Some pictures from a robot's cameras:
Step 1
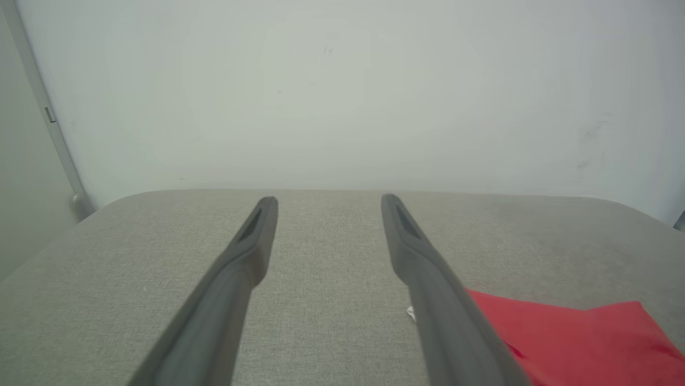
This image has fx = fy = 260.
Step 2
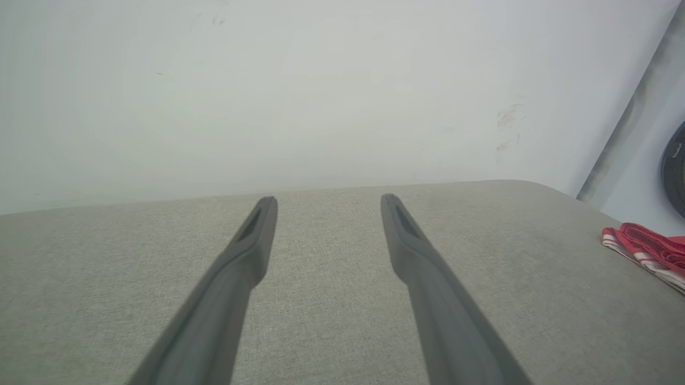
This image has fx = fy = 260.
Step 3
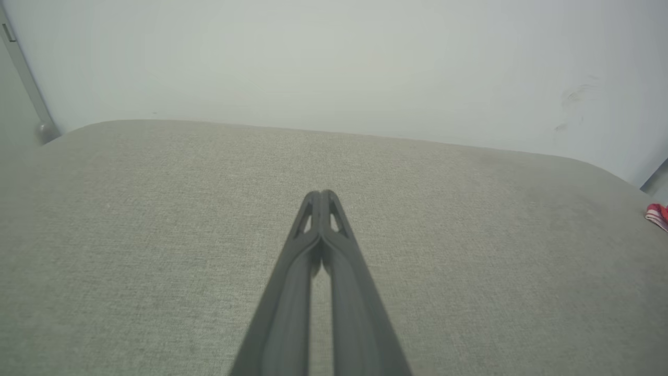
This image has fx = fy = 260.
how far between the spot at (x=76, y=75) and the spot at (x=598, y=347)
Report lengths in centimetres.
Around 101.2 centimetres, point to point.
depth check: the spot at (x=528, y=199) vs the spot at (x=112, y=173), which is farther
The spot at (x=528, y=199) lies farther out.
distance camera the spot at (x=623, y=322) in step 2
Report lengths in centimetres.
The camera is 25.5 centimetres from the spot at (x=623, y=322) in step 2.
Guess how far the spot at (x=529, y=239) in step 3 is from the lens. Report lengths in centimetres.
Maybe 28.8 centimetres.
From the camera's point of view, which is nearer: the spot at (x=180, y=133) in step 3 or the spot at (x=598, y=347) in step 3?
The spot at (x=598, y=347) in step 3.
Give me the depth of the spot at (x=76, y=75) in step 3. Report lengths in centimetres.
Roughly 58.9 centimetres.
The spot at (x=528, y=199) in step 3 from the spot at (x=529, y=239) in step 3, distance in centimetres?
That's roughly 9.8 centimetres.
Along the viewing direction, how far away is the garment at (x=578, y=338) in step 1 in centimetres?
It's 23.2 centimetres away.
